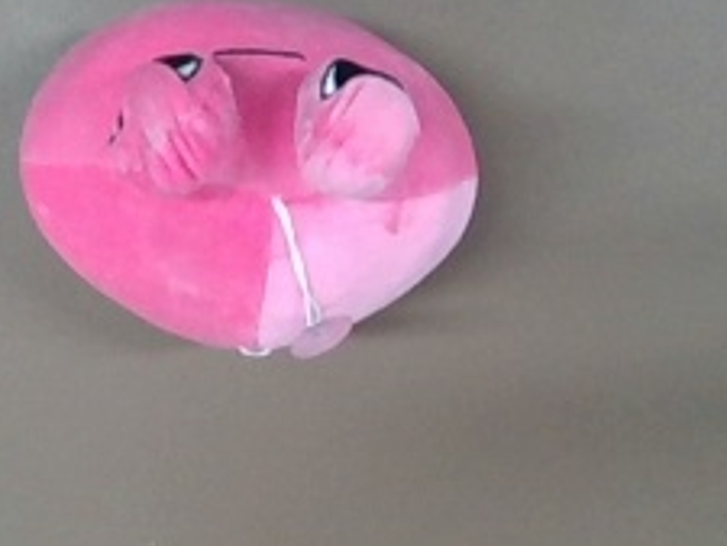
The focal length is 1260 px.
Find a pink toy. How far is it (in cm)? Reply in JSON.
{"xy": [250, 172], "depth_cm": 46.1}
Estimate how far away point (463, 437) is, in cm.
63.3
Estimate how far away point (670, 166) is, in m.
0.61
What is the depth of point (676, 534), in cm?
64.1
